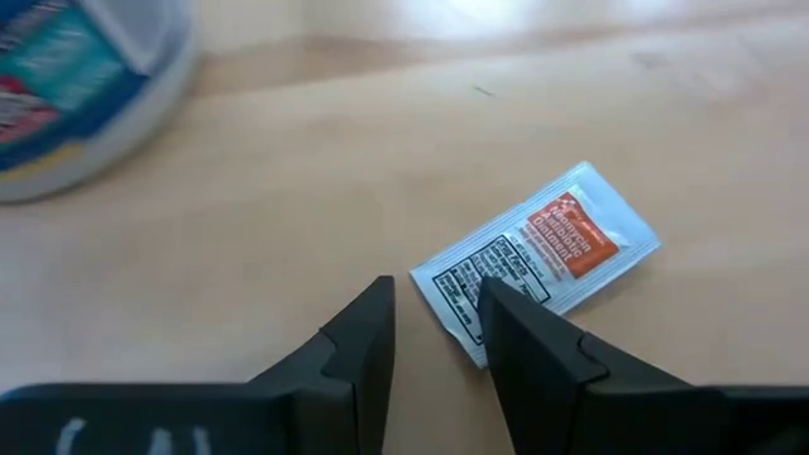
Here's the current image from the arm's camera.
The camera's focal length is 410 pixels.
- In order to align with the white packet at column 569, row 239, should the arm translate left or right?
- Right
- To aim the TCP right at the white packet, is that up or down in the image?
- Up
